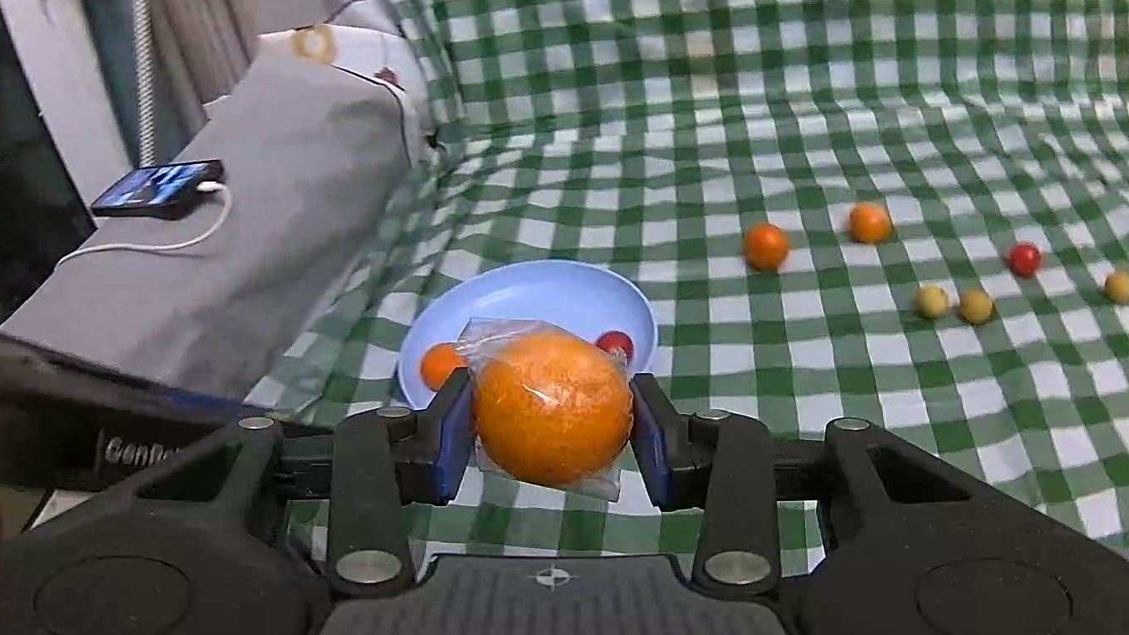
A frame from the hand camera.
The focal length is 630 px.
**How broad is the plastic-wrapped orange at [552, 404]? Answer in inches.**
1.2 in

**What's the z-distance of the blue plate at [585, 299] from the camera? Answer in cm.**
Roughly 51.1 cm from the viewpoint.

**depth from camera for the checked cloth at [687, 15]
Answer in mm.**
Roughly 728 mm.

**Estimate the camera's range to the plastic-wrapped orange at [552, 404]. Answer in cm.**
11.8 cm from the camera.

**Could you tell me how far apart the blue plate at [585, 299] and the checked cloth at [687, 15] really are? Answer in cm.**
Around 41.4 cm, point to point.

